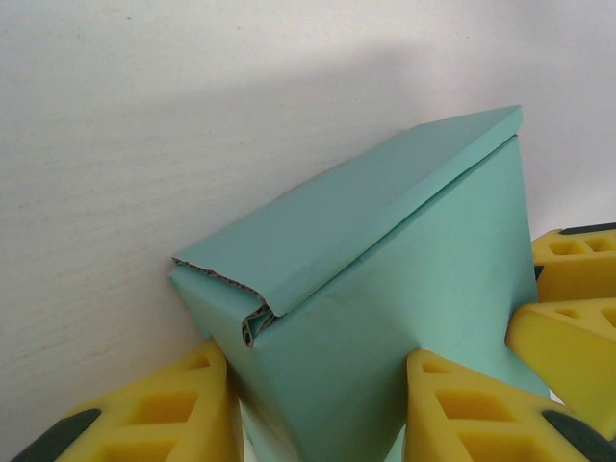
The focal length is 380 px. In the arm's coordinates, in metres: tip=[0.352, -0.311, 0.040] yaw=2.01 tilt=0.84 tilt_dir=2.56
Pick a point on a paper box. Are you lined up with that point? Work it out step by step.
Paper box: pixel (397, 254)
Where the gripper would land if lowered straight down: (312, 370)
Offset right in the picture ~ 0.005 m
Offset up in the picture ~ 0.030 m
Picture right, in the arm's axes = (cos(yaw), sin(yaw)) = (cos(2.01), sin(2.01)) = (-0.425, 0.905)
Picture up, in the arm's axes = (-sin(yaw), cos(yaw)) = (-0.905, -0.425)
Move = offset right * picture right + offset up * picture up = 0.005 * (-0.425, 0.905) + 0.030 * (-0.905, -0.425) = (-0.029, -0.008) m
Target = tip + move = (0.352, -0.311) + (-0.029, -0.008) = (0.323, -0.319) m
Distance to move = sqrt((-0.029)**2 + (-0.008)**2) = 0.030 m
Lined up (within 0.02 m)? 0.030 >= 0.02, so no
